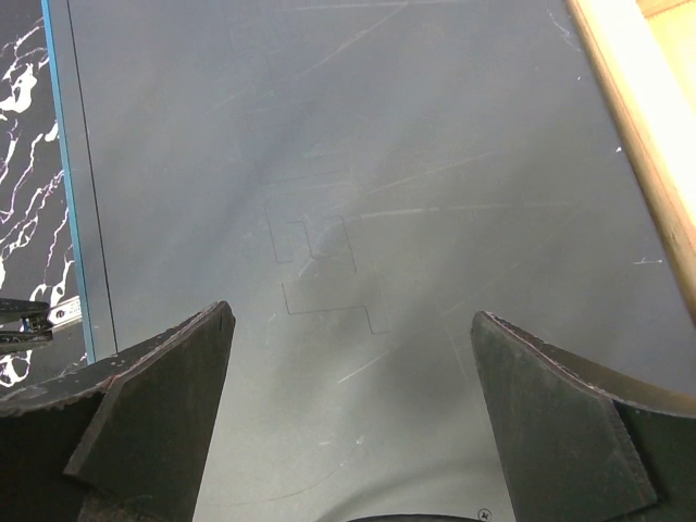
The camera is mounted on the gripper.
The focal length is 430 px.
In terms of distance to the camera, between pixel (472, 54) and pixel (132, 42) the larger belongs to pixel (132, 42).
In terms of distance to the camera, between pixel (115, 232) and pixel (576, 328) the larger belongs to pixel (115, 232).
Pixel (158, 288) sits 23 cm from the camera.
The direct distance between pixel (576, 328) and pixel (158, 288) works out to 21 cm.
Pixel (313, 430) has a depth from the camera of 20 cm.
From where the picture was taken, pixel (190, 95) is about 24 cm away.
